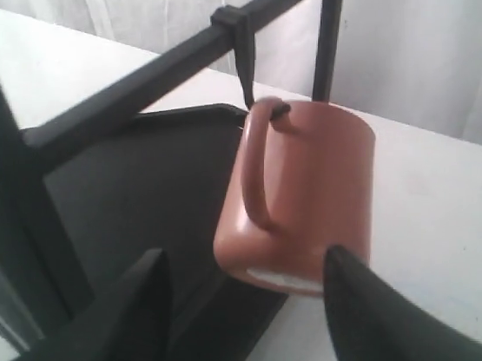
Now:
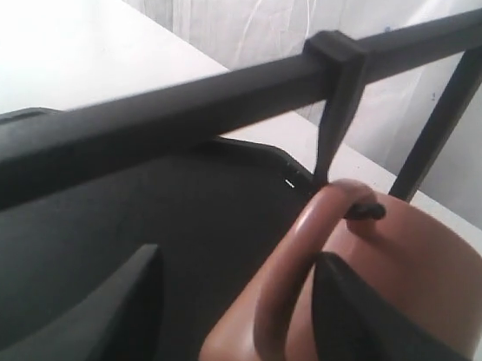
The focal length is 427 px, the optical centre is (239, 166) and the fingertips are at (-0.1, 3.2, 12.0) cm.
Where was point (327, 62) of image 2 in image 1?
[227, 26]
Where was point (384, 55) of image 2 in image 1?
[258, 13]
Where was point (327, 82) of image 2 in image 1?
[230, 39]
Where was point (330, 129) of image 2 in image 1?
[244, 70]
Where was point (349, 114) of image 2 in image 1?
[251, 57]
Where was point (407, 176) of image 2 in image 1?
[317, 92]
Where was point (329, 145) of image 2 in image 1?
[245, 79]
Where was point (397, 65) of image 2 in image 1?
[269, 17]
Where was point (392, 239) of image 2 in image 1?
[302, 128]
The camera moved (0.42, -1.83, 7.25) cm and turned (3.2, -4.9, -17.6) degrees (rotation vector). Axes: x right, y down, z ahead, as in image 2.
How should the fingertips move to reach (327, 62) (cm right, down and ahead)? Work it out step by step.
Match in image 1: (227, 26)
Lens distortion: small
Corrected for the turn = (227, 26) rotated by (-3.2, 4.9, 17.6) degrees = (302, 59)
Disparity in x = 302 - 327 = -25 px
Pixels from centre = 302 - 239 = 63 px
Depth = (focal length * move right - pixels from centre * move ahead) / disparity = (427 * 0.42 - 63 * 7.25) / (-25) = (179.34 - 456.75) / (-25) = -277.41 / (-25) = 11.1 cm
Right of the camera = (x - centre x) * depth / focal length = (327 - 239) * 11.1 / 427 = 2.3 cm
Down from the camera = (y - centre y) * depth / focal length = (62 - 166) * 11.1 / 427 = -2.7 cm
From the fingertips = (right, down, depth) - fingertips = (2.3, -2.7, 11.1) - (-0.1, 3.2, 12.0) = (2.4, -5.9, -0.9) cm
Is that point where the fingertips would close? no
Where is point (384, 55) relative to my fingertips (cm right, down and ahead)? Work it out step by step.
Match in image 1: (258, 13)
Lens distortion: small
Corrected for the turn = (258, 13) rotated by (-3.2, 4.9, 17.6) degrees = (335, 56)
Disparity in x = 335 - 384 = -49 px
Pixels from centre = 335 - 239 = 96 px
Depth = (focal length * move right - pixels from centre * move ahead) / disparity = (427 * 0.42 - 96 * 7.25) / (-49) = (179.34 - 696) / (-49) = -516.66 / (-49) = 10.5 cm
Right of the camera = (x - centre x) * depth / focal length = (384 - 239) * 10.5 / 427 = 3.6 cm
Down from the camera = (y - centre y) * depth / focal length = (55 - 166) * 10.5 / 427 = -2.7 cm
From the fingertips = (right, down, depth) - fingertips = (3.6, -2.7, 10.5) - (-0.1, 3.2, 12.0) = (3.7, -5.9, -1.5) cm
Is that point where the fingertips would close? no
